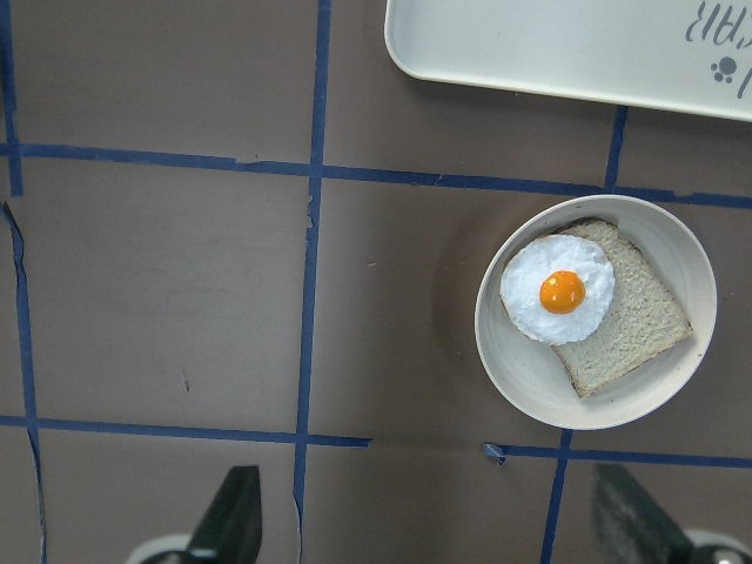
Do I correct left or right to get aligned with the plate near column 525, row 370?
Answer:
Right
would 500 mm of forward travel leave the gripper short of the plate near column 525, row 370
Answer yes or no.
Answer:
No
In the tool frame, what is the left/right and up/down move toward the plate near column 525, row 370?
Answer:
Right: 115 mm, down: 52 mm
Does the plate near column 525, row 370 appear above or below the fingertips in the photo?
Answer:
Above
